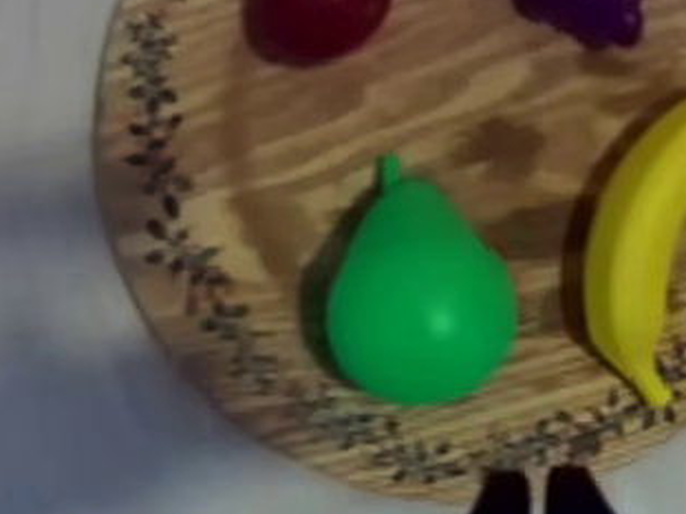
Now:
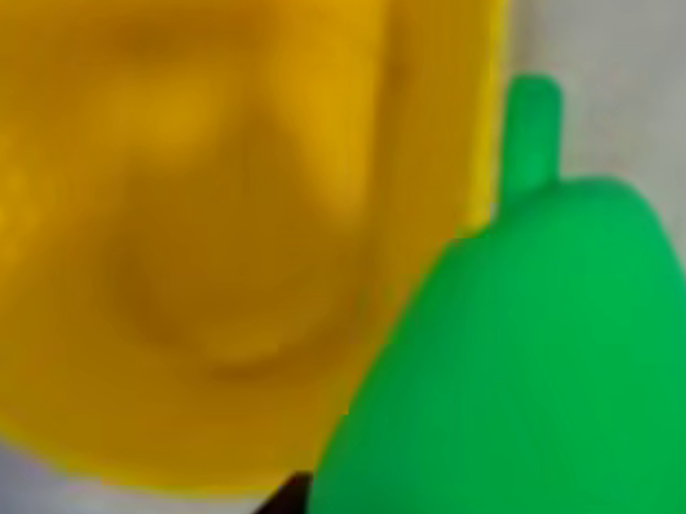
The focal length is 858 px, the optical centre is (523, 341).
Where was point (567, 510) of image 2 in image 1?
out of view
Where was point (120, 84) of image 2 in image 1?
out of view
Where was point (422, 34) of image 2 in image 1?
out of view
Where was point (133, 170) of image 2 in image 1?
out of view
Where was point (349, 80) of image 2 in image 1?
out of view
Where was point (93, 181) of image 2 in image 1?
out of view
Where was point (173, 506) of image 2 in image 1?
out of view
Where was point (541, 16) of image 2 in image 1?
out of view
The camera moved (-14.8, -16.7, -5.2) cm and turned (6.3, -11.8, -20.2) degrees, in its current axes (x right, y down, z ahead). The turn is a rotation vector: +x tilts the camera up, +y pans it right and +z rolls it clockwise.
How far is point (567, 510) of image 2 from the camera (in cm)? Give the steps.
In image 1: out of view, so can't triangulate
Estimated depth ≈ 10.2 cm
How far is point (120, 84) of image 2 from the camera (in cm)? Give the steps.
In image 1: out of view, so can't triangulate
Estimated depth ≈ 32.9 cm
